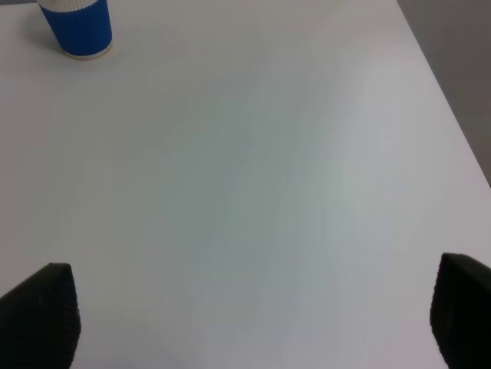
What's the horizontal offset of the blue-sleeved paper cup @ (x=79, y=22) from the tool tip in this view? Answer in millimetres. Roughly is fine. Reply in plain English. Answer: Lining my fingers up with the blue-sleeved paper cup @ (x=79, y=22) takes a sideways move of 166 millimeters left.
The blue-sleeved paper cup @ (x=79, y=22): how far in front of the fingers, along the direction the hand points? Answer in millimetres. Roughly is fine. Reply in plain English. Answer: Along where the gripper points, the separation between its tips and the blue-sleeved paper cup @ (x=79, y=22) is 393 millimeters.
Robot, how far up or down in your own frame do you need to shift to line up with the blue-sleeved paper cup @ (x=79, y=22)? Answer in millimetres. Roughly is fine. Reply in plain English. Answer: Looking through the wrist camera, the vertical separation between the gripper's forward line and the blue-sleeved paper cup @ (x=79, y=22) is 48 millimeters up.
